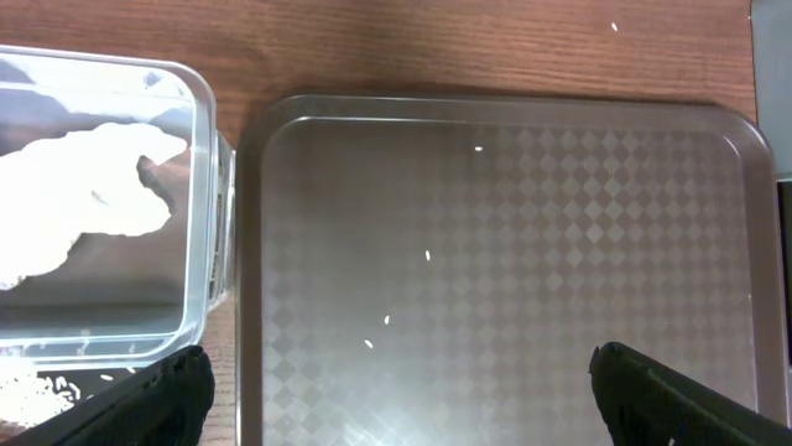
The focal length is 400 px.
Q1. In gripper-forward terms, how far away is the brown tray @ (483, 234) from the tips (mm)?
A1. The along-axis distance from the fingertips to the brown tray @ (483, 234) works out to 190 mm.

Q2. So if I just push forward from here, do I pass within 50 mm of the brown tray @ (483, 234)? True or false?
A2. False

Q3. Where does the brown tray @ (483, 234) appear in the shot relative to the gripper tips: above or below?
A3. In the shot, the brown tray @ (483, 234) is above the gripper tips.

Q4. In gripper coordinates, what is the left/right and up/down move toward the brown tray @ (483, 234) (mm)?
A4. Aligning the claw with the brown tray @ (483, 234) in the gripper frame takes 62 mm to the right and 64 mm down.

